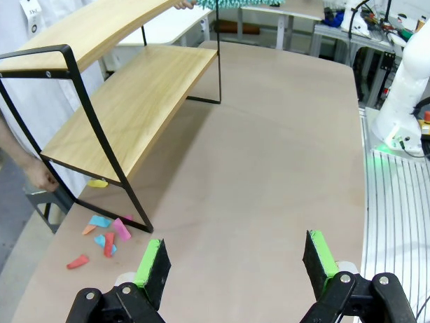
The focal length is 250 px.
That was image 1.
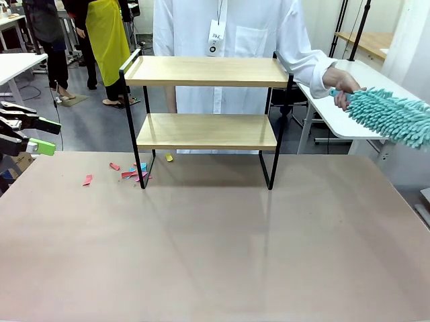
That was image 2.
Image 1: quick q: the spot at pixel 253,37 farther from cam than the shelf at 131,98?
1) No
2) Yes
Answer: 2)
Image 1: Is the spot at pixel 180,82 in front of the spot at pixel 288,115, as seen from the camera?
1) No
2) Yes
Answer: 2)
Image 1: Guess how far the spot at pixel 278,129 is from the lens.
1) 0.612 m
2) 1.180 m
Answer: 1)
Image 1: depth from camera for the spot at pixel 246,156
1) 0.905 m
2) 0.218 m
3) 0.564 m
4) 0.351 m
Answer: 3)
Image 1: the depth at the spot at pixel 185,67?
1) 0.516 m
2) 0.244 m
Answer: 1)
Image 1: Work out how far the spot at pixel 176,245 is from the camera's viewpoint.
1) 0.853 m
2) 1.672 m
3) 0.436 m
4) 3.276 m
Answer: 3)
